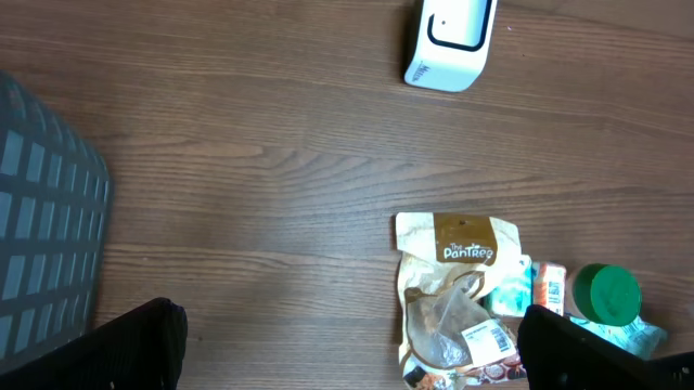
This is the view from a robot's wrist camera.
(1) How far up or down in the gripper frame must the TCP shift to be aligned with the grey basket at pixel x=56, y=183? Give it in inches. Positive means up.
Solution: -1.2
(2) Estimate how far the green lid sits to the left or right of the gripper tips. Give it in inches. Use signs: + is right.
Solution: +11.0
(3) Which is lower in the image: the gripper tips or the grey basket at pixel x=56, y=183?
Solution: the gripper tips
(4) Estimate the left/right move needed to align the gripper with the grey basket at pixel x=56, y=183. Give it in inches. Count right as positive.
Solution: -8.4
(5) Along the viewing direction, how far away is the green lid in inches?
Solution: 14.9
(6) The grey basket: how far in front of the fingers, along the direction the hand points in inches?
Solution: 6.4
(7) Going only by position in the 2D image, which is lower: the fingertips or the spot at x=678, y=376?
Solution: the spot at x=678, y=376
